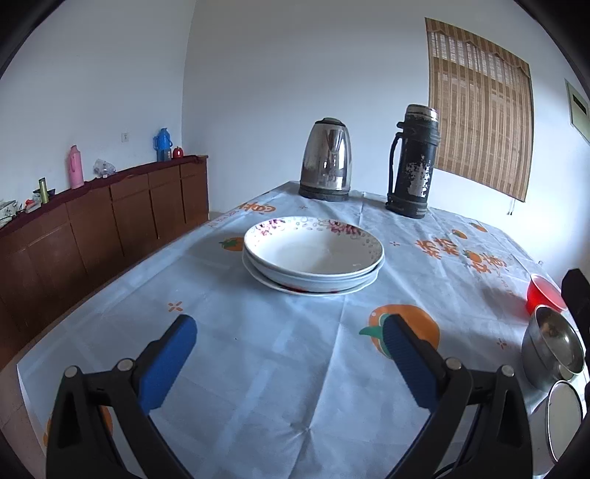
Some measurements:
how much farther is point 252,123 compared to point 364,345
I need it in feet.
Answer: 5.6 feet, approximately.
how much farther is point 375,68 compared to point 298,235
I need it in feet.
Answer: 3.1 feet, approximately.
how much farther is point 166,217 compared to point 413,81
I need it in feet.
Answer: 2.4 feet, approximately.
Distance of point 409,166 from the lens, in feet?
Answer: About 1.7 feet from the camera.
